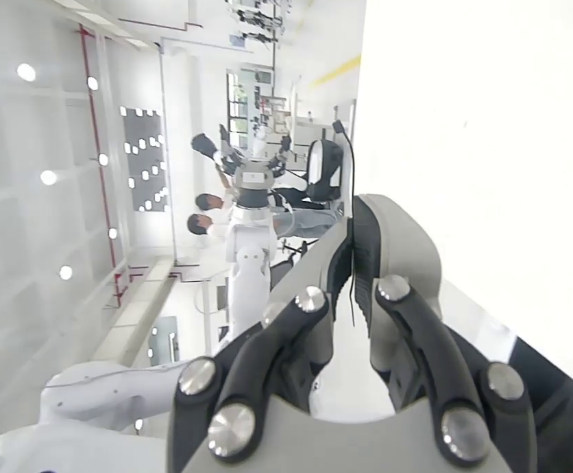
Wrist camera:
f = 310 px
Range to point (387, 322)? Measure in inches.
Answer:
Looks like 3.3 in.
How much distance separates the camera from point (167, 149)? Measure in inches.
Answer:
Approximately 269.3 in.
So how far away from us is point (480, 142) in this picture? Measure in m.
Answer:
It's about 0.320 m away.
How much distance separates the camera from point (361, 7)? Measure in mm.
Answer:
2577 mm.
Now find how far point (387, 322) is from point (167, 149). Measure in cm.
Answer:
I'd say 739.5 cm.
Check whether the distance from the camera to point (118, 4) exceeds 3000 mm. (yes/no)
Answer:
Yes
